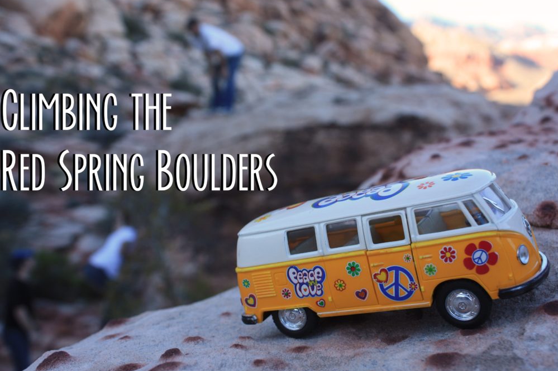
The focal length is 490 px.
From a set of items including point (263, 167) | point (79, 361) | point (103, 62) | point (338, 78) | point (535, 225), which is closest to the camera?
point (79, 361)

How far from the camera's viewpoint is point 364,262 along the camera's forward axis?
3.39 metres

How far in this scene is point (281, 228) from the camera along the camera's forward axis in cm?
365

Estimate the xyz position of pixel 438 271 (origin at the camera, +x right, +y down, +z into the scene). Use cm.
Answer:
(105, 57, 321)

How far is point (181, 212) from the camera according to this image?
9.24 metres

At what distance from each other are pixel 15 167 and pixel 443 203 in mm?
11898

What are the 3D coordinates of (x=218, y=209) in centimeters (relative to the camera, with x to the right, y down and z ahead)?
(-129, 51, 1027)

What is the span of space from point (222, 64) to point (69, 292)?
5795 millimetres

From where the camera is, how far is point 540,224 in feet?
12.9

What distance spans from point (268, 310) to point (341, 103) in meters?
7.31

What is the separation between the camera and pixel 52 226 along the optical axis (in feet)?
36.2

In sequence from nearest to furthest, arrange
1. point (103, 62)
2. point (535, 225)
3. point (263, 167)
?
point (535, 225), point (263, 167), point (103, 62)

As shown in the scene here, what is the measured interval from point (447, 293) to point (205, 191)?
290 inches

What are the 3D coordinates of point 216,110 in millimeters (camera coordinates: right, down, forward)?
(-1489, -1795, 11542)

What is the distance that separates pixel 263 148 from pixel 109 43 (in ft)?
50.7

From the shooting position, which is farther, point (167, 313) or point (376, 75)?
point (376, 75)

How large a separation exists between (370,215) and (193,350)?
1555 mm

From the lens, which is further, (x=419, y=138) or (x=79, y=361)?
(x=419, y=138)

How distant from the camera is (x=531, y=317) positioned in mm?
2974

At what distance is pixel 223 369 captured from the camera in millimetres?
2995

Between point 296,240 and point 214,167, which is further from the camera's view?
point 214,167

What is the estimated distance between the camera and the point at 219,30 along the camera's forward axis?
10902 millimetres

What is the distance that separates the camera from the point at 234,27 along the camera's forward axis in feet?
93.5
